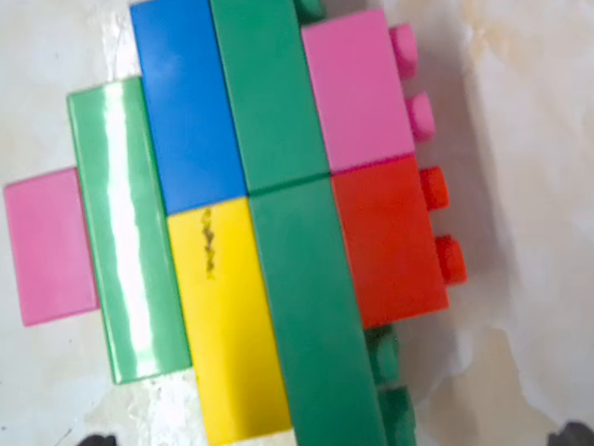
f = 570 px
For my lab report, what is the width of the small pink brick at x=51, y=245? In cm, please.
1.9 centimetres
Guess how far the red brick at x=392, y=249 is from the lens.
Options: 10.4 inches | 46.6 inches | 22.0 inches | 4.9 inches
4.9 inches
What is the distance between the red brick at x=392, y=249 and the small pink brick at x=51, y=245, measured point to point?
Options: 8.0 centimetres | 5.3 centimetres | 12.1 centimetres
8.0 centimetres
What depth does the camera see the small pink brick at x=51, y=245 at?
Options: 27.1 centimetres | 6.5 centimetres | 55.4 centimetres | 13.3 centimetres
13.3 centimetres
